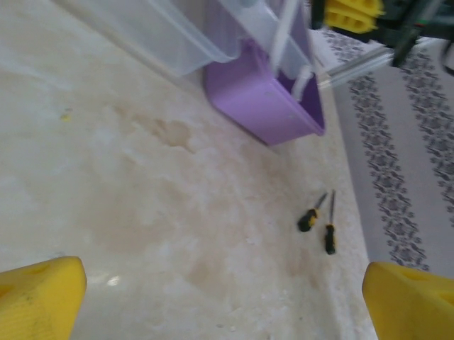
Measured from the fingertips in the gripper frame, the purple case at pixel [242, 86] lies 16 millimeters right, 30 millimeters up and 196 millimeters forward.
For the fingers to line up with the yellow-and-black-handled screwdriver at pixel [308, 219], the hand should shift 115 millimeters right.
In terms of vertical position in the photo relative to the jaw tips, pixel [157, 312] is further down.
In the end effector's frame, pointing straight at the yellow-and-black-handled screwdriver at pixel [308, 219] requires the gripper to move down.
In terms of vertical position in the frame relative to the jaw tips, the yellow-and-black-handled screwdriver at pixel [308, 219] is further up.
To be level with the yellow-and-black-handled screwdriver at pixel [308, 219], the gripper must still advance 245 millimeters.
